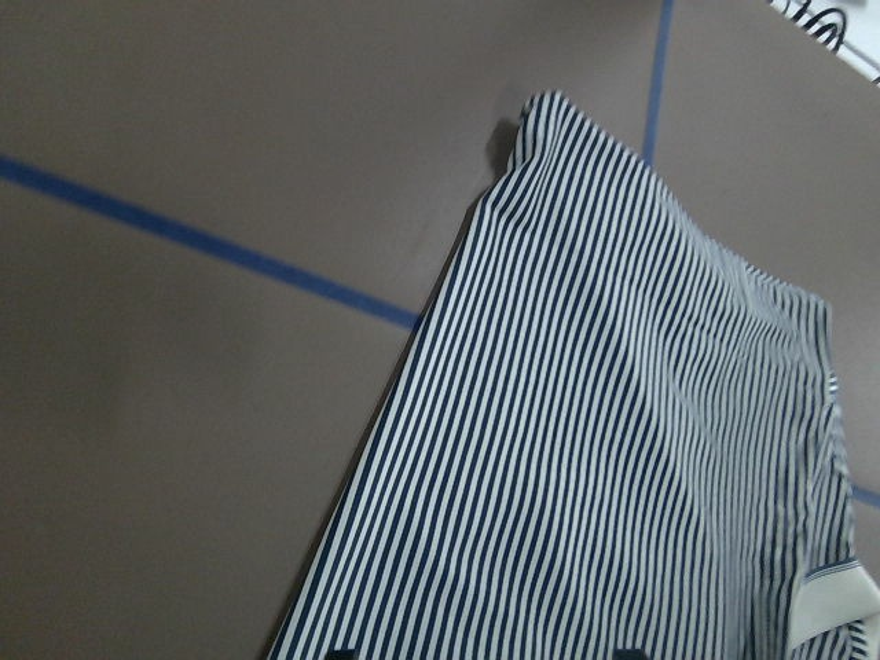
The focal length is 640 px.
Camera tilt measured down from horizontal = 62 deg
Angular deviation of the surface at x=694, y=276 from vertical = 80 deg
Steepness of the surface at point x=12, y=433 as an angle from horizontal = 0 deg
